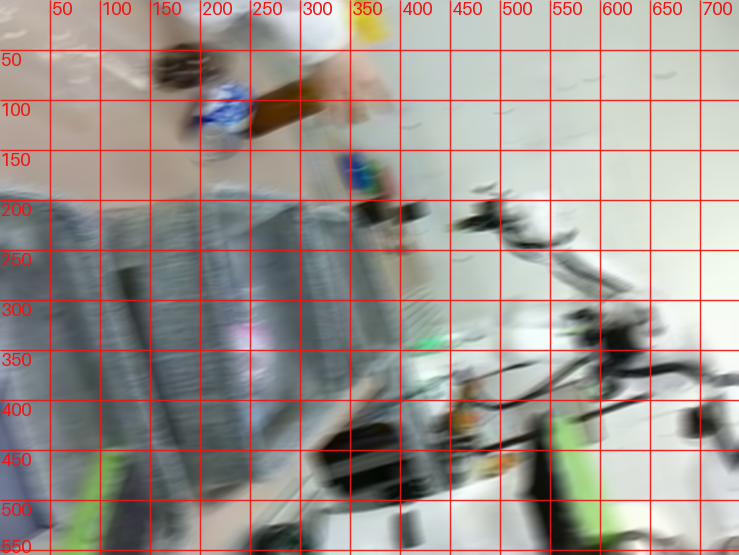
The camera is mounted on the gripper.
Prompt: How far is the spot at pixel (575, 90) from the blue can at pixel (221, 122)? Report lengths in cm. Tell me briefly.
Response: 300 cm or so.

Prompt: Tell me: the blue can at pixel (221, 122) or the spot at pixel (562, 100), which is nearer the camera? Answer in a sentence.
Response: The blue can at pixel (221, 122) is the nearer one.

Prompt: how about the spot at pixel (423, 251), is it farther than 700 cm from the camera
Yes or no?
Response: no

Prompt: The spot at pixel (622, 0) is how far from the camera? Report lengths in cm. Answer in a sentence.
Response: It's roughly 330 cm from the lens.

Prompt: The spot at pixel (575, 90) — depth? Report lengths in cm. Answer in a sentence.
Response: I'd estimate 342 cm.

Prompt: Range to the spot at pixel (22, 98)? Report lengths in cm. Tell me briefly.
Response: Somewhere near 49 cm.

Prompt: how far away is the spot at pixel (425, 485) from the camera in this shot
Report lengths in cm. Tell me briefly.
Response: Approximately 208 cm.

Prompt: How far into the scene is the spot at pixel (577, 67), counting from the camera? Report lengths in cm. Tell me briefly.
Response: 340 cm, roughly.

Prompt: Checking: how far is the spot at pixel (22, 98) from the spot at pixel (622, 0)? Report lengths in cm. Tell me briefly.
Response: Best guess: 346 cm.

